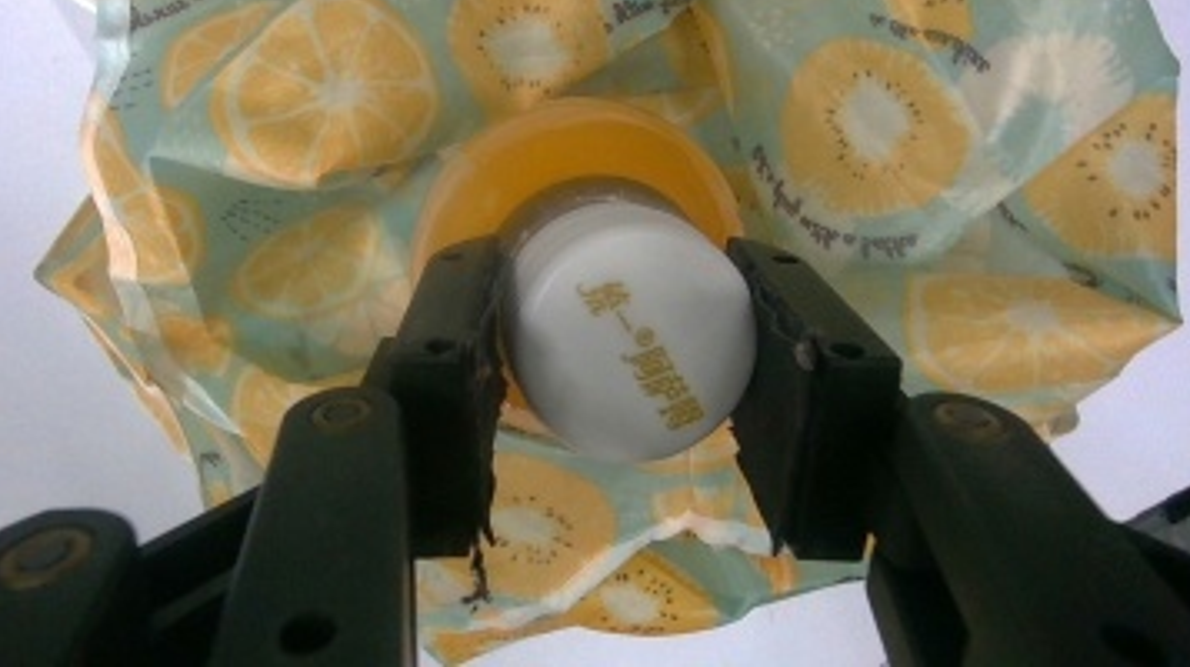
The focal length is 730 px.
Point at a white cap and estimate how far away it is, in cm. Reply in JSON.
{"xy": [631, 341], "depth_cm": 9.1}
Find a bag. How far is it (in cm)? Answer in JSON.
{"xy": [868, 118], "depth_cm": 18.4}
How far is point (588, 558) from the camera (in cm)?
19.5
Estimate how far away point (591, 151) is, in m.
0.134
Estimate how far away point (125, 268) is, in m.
0.189
